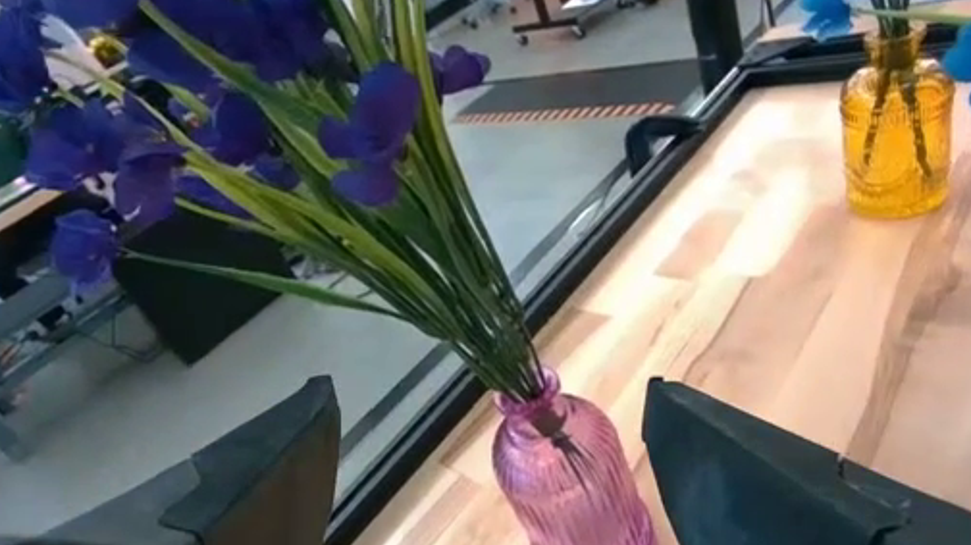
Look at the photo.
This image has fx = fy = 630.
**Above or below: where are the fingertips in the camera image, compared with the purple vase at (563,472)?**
above

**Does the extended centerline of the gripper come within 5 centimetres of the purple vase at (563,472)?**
no

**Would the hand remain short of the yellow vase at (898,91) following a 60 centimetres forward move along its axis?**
no

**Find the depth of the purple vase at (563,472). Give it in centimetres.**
27.8 centimetres

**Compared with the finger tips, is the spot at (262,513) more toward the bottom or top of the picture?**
bottom

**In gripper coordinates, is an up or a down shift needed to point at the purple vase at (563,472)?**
down

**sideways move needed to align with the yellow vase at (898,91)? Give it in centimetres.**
29.3 centimetres right

